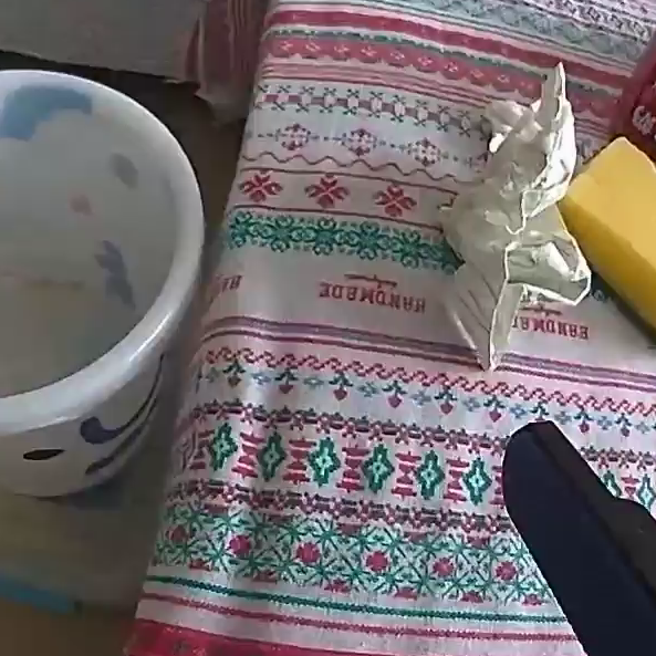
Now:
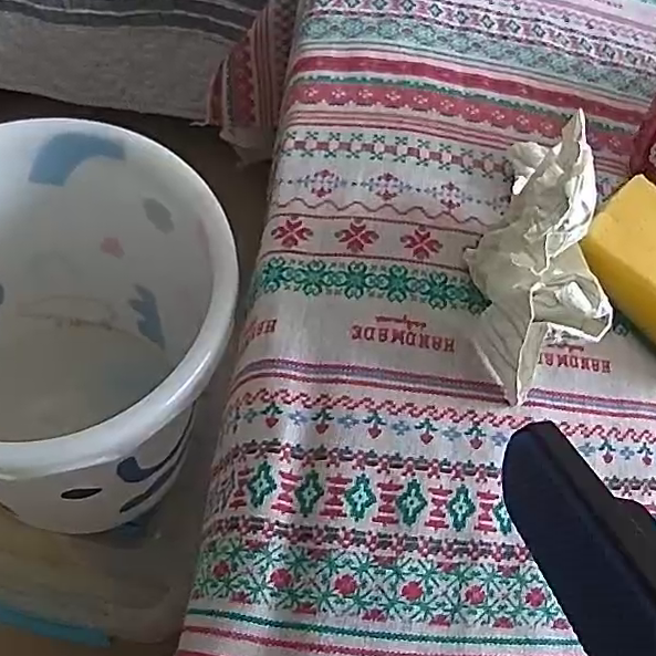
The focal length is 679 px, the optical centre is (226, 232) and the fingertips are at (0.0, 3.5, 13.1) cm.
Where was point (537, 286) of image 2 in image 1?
[513, 246]
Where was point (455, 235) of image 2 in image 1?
[429, 192]
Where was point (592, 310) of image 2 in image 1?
[569, 272]
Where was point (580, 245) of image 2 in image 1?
[558, 205]
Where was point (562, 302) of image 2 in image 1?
[538, 263]
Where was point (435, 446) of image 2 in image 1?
[403, 410]
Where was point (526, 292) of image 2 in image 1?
[500, 252]
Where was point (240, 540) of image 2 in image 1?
[199, 504]
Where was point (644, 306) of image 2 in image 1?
[624, 271]
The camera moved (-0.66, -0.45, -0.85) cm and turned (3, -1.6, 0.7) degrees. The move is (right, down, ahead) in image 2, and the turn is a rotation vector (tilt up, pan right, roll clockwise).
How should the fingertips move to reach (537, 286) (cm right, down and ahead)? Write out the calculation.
Same point in image 1: (513, 246)
Lens distortion: too large to triangulate
Depth by eye ≈ 22.2 cm
Right of the camera ≈ 11.0 cm
Down from the camera ≈ 1.9 cm
Offset = (right, down, depth) − fingertips = (11.0, 1.9, 22.2) − (0.0, 3.5, 13.1) = (11.0, -1.6, 9.1) cm
Is that point where the fingertips would close? no
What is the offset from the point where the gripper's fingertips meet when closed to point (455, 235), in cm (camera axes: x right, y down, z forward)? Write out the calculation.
Same point in image 1: (429, 192)
Lens distortion: too large to triangulate
Depth by eye ≈ 28.4 cm
Right of the camera ≈ 10.0 cm
Down from the camera ≈ 0.1 cm
Offset = (right, down, depth) − fingertips = (10.0, 0.1, 28.4) − (0.0, 3.5, 13.1) = (10.0, -3.4, 15.3) cm
Is that point where the fingertips would close? no
